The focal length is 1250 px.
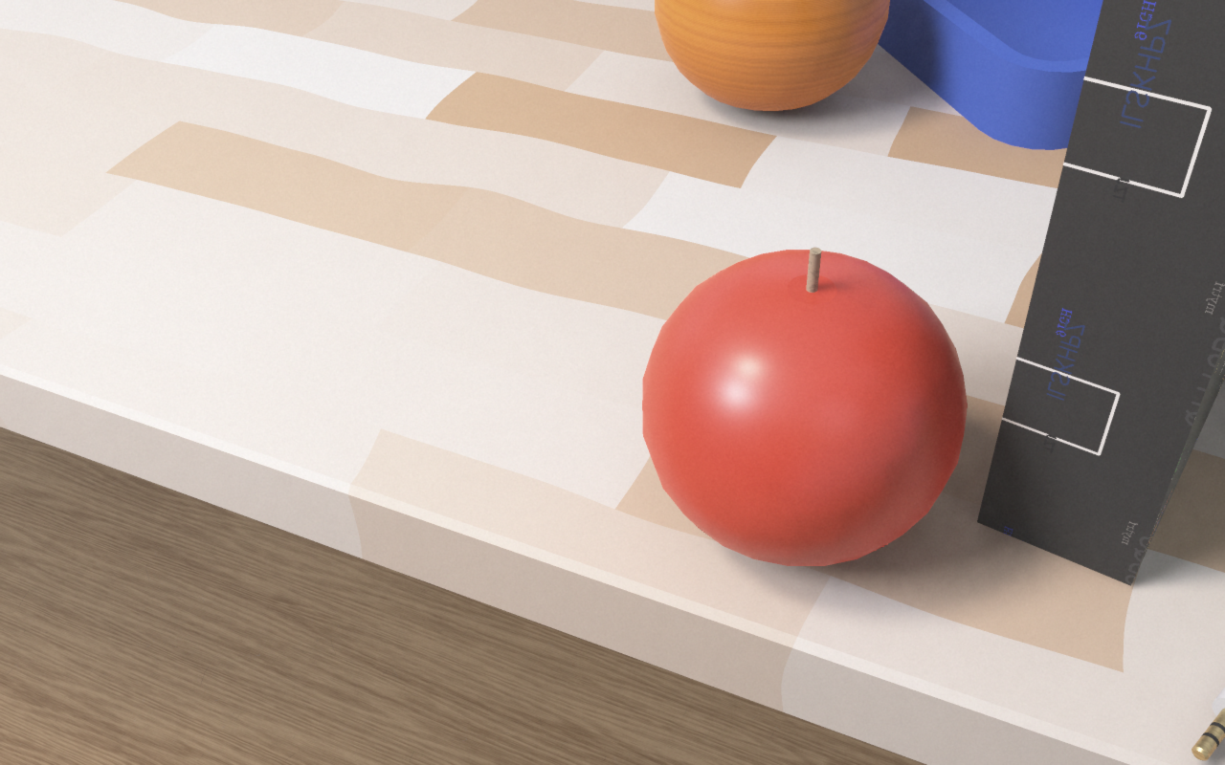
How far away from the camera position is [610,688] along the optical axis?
1.231 meters

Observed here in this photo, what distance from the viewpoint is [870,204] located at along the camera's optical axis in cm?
41.7

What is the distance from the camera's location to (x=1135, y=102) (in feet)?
0.743

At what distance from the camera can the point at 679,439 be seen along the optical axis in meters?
0.271

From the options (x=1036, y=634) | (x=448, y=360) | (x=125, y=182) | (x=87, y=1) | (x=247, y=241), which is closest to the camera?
(x=1036, y=634)

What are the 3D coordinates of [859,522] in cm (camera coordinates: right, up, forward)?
(5.3, -3.0, 26.6)

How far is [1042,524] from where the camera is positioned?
0.297m

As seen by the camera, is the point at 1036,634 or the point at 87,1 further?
the point at 87,1

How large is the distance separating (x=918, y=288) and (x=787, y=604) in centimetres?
13.2

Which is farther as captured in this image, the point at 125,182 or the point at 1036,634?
the point at 125,182

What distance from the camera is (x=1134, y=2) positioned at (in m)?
0.216

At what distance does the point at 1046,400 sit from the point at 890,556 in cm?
5.5

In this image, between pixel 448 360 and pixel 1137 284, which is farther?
pixel 448 360

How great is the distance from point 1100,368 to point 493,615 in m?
1.093

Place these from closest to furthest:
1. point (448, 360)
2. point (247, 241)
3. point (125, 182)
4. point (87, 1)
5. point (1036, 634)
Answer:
1. point (1036, 634)
2. point (448, 360)
3. point (247, 241)
4. point (125, 182)
5. point (87, 1)

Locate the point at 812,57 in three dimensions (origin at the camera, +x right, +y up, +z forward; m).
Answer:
(0.068, 0.110, 0.423)

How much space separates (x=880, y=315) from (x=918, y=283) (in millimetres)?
124

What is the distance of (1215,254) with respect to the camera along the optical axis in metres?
0.234

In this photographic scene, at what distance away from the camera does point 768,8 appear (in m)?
0.412

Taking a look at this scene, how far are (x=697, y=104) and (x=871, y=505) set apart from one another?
24.6 cm

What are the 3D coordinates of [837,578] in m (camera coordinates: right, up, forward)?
(0.054, -0.047, 0.299)

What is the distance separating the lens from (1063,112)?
43.0 centimetres

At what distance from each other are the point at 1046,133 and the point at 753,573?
22.3 centimetres
